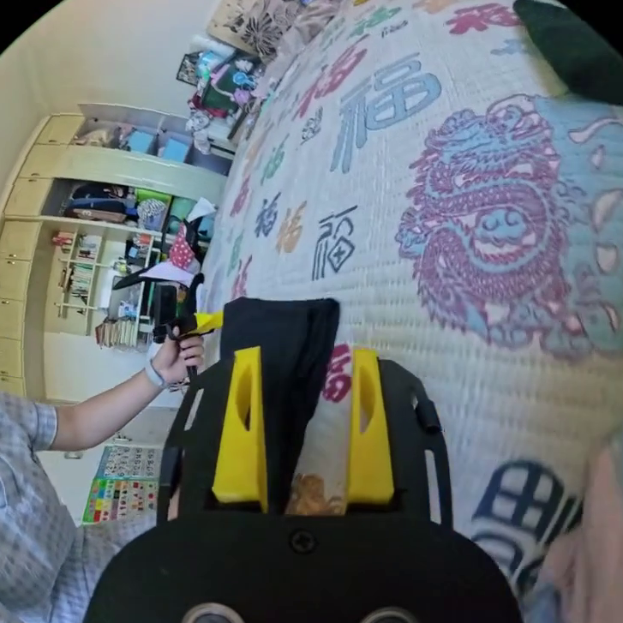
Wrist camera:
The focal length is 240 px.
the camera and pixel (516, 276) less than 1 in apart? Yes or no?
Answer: no
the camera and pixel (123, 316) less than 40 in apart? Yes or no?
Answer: no
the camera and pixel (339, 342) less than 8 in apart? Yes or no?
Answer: yes
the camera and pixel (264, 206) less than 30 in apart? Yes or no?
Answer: yes
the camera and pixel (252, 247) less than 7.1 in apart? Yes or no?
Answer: no
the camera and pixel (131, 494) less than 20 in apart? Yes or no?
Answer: no
